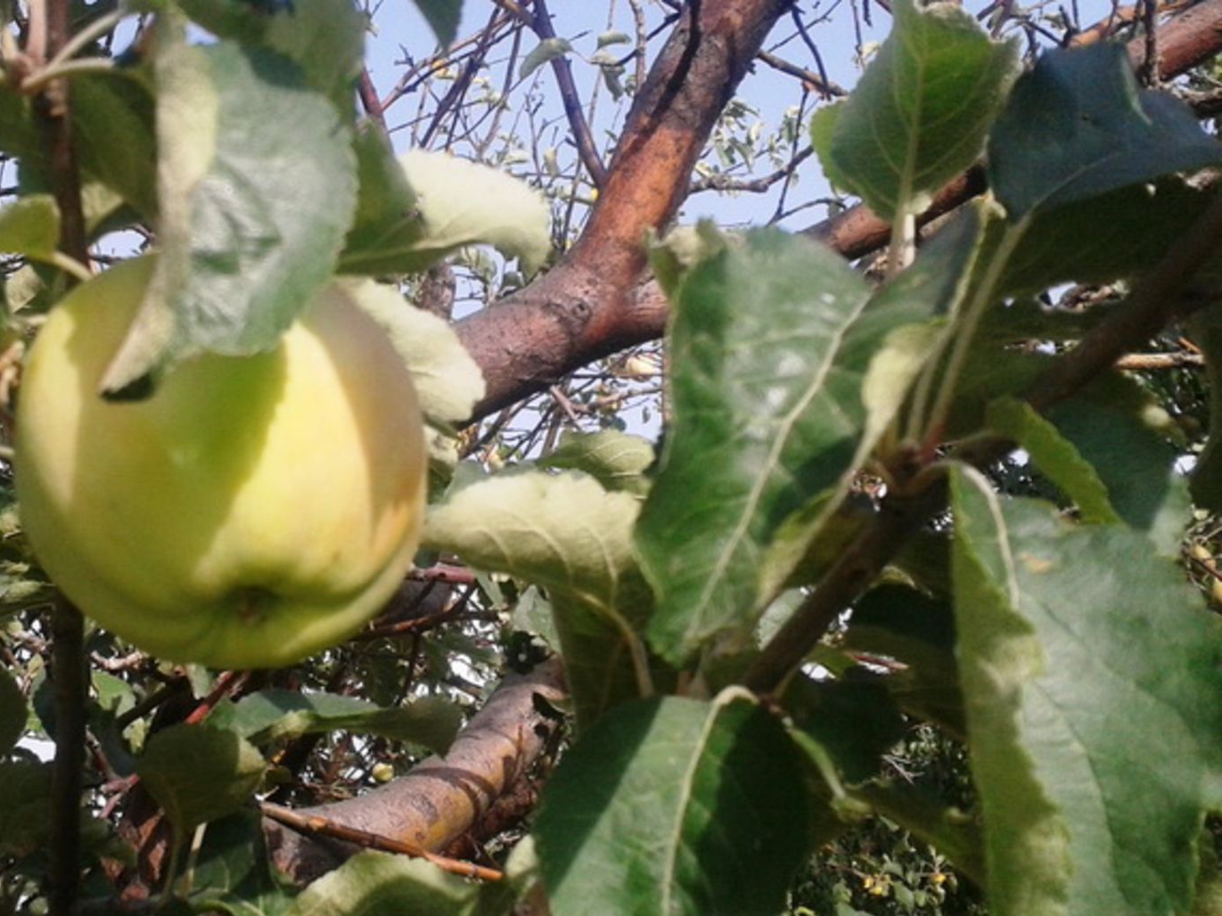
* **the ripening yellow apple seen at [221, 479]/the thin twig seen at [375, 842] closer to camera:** the ripening yellow apple
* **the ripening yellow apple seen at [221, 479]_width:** 0.072 m
